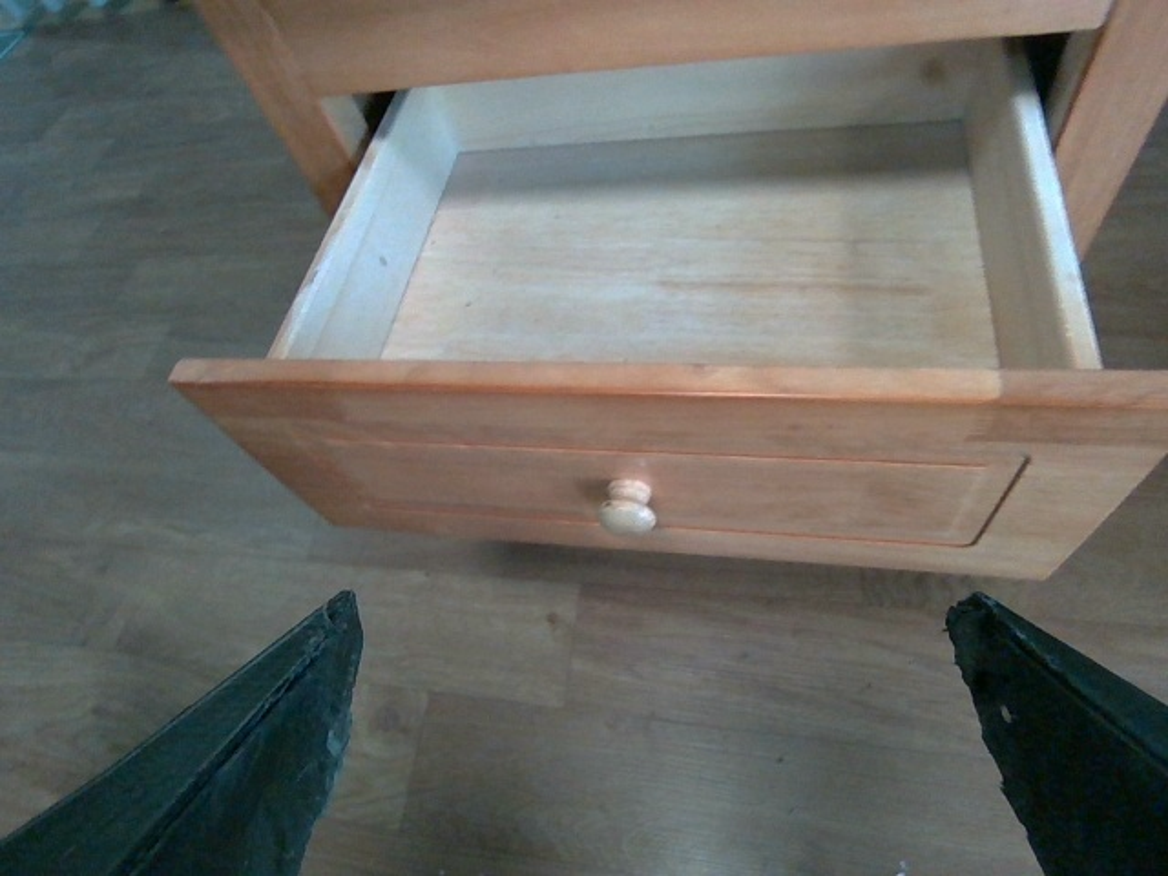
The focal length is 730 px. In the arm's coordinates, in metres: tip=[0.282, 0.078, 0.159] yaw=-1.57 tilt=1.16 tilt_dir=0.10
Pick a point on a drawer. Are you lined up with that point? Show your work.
Drawer: pixel (458, 479)
Going straight down, the gripper lands: below the picture
Offset right in the picture ≈ -0.105 m
Offset up in the picture ≈ 0.144 m
Picture right, in the arm's axes = (cos(yaw), sin(yaw)) = (cos(-1.57), sin(-1.57)) = (0.001, -1.000)
Picture up, in the arm's axes = (-sin(yaw), cos(yaw)) = (1.000, 0.001)
Move = offset right × picture right + offset up × picture up = -0.105 × (0.001, -1.000) + 0.144 × (1.000, 0.001) = (0.144, 0.105) m
Goal = tip + move = (0.282, 0.078) + (0.144, 0.105) = (0.426, 0.183) m
Distance to move = √(0.144² + 0.105²) = 0.178 m
Lined up (within 0.02 m)? 0.178 ≥ 0.02, so no
